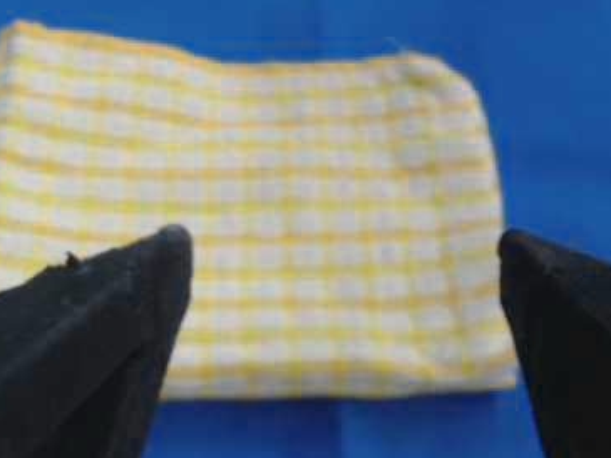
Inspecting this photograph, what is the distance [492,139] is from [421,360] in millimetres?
103

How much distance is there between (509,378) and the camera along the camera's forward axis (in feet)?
1.108

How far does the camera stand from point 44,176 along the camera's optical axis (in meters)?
0.359

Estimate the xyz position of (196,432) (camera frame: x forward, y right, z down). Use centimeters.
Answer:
(33.0, -3.4, 6.3)

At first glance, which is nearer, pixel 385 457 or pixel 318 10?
pixel 385 457

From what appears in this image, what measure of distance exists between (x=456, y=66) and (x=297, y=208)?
0.328 ft

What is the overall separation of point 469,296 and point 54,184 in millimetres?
144

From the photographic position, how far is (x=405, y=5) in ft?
1.436

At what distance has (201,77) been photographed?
0.399 m

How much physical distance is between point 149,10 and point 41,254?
13.0 cm

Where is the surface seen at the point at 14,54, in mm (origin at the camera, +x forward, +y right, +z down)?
(380, -104, -62)

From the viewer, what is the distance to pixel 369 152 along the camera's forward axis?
384 mm

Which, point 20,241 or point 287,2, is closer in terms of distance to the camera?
point 20,241

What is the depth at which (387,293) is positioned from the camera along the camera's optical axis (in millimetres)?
353

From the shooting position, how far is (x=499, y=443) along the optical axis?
1.094 feet

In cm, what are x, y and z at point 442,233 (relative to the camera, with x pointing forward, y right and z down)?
(36.8, 4.8, 0.1)

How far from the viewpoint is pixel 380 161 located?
15.07 inches

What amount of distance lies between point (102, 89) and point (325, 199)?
9.0cm

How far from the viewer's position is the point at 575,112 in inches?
16.17

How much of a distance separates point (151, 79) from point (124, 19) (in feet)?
0.148
